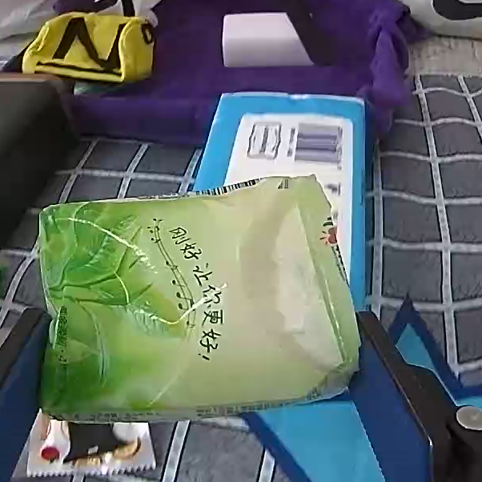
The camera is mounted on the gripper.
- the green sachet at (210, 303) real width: 69 mm
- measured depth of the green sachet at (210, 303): 109 mm
